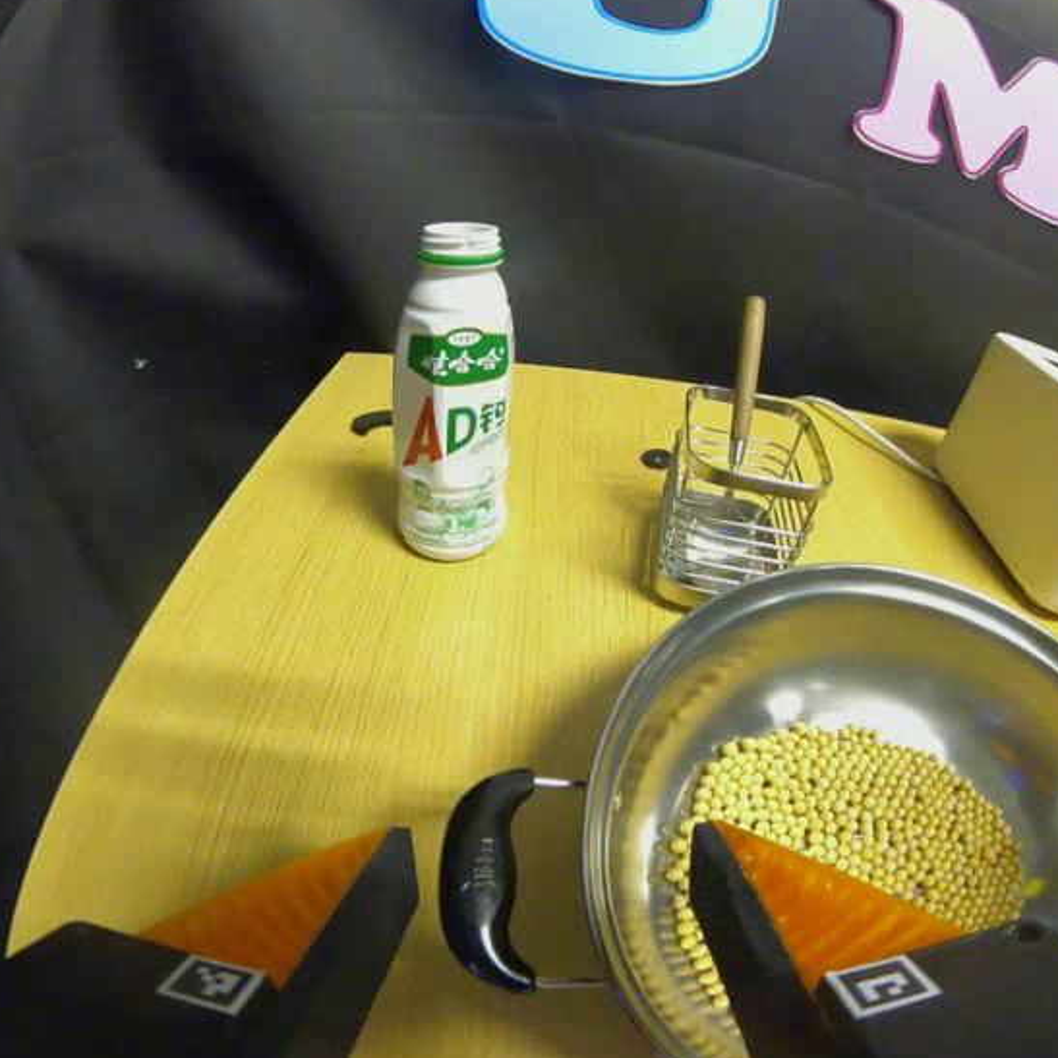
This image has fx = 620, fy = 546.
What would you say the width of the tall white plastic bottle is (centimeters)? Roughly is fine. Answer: 5 cm
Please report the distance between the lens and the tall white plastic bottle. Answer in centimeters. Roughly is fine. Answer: 25 cm
